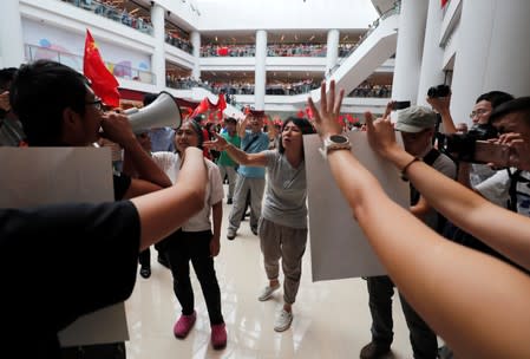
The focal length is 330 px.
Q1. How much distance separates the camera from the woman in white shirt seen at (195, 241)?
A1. ~214.2 centimeters

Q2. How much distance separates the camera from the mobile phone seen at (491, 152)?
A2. ~108.0 centimeters

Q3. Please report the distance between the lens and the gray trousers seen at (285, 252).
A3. ~231.4 centimeters

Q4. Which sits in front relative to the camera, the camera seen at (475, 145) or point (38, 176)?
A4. Point (38, 176)

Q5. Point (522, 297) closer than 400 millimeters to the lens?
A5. No

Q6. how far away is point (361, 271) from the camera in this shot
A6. ~126.0 centimeters

